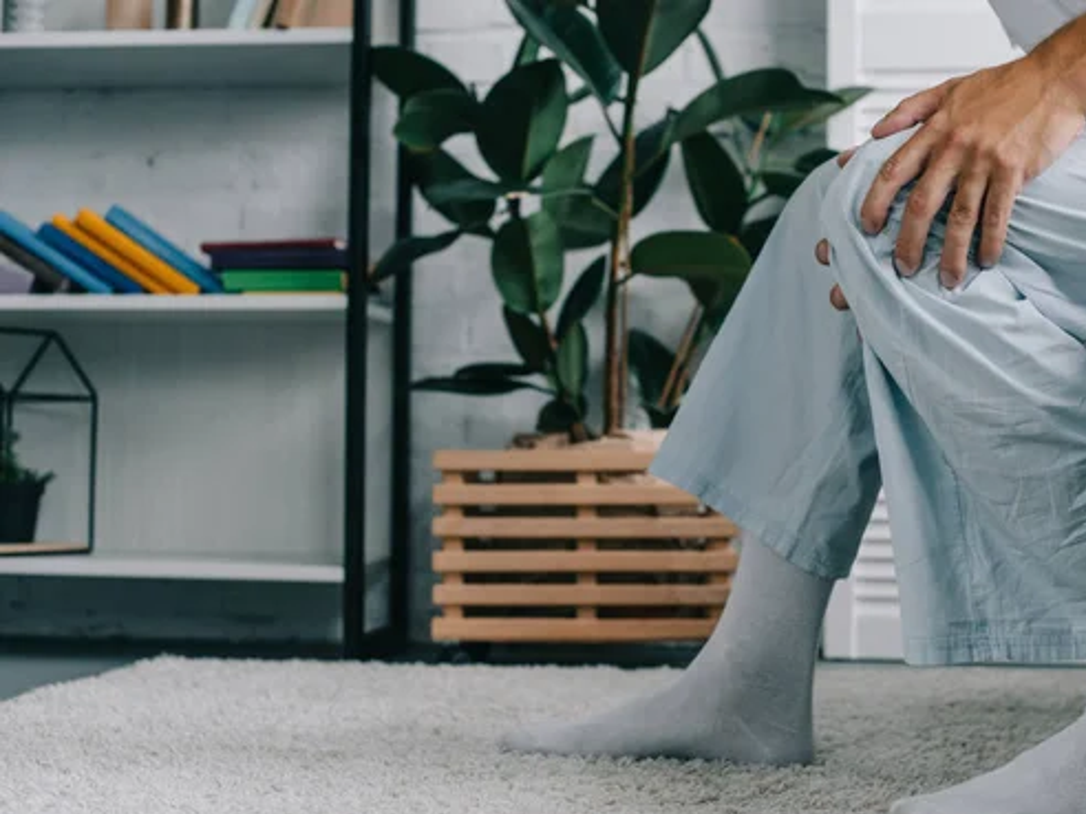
What is the distance between the camera and the wooden slat at pixel (583,561)? I need it in m.
2.81 metres.
Compare the depth of the colorful book at pixel (274,245) and the spot at pixel (1007,87); which is closer to the camera?
The spot at pixel (1007,87).
What's the depth to the spot at pixel (422,3)? I need it in m.
3.22 metres.
